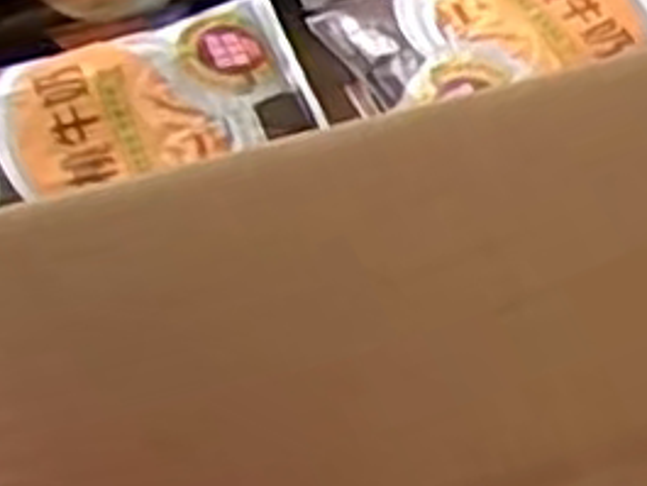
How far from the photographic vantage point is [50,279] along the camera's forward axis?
0.416 meters

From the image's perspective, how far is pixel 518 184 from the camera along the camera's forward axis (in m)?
0.437

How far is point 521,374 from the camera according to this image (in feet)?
1.400

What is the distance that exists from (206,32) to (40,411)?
0.169m

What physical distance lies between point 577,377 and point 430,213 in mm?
62

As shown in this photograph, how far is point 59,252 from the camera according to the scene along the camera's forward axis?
41.9 centimetres

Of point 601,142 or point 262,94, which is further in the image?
point 262,94

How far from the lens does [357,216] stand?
1.408 feet

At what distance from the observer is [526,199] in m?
0.437

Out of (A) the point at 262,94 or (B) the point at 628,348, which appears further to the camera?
(A) the point at 262,94

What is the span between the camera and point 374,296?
427mm

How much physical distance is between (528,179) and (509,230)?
0.016m

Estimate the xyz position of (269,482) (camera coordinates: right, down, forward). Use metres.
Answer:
(-0.014, 0.063, 0.407)

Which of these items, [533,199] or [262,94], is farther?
[262,94]

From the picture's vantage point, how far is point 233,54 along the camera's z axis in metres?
0.522

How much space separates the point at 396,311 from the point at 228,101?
4.60 inches

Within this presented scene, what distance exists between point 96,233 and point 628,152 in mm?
153

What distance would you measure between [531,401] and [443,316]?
3.4 centimetres

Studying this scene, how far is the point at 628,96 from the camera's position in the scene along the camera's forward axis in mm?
444

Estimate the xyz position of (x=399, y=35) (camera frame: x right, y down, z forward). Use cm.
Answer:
(2.7, -7.3, 54.0)

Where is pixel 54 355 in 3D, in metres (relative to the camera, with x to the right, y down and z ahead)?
(-0.071, 0.030, 0.412)
